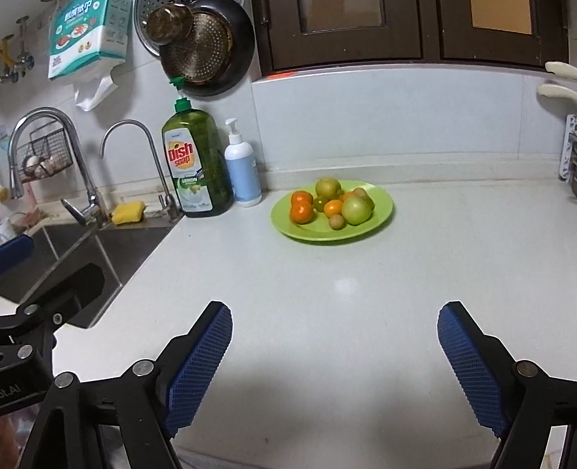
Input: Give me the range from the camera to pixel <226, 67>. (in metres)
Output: I'd estimate 0.558 m.
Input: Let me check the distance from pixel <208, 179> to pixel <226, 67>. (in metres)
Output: I'd say 0.232 m.
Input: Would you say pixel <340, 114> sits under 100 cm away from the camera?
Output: yes
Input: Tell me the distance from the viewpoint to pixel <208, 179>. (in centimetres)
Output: The camera is 61.3 cm from pixel <208, 179>.
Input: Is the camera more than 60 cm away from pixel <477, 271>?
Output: no
